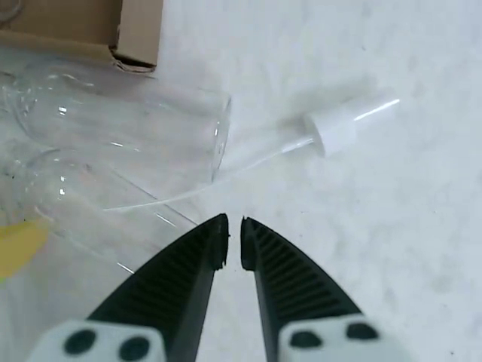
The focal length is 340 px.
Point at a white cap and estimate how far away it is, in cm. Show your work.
Position in the image: (334, 127)
Edge pixels: (313, 137), (394, 96)
Apparent size = sqrt((394 - 313)^2 + (137 - 96)^2) = 91 px
Actual size ≈ 4.6 cm
Depth = focal length * actual size / apparent size = 340 * 4.6 / 91 = 17.2 cm
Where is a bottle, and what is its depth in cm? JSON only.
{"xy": [158, 132], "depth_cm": 18.2}
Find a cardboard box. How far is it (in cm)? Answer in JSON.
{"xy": [101, 23], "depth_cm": 18.5}
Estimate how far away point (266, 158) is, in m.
0.186
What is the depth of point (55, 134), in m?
0.184
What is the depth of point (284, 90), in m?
0.179
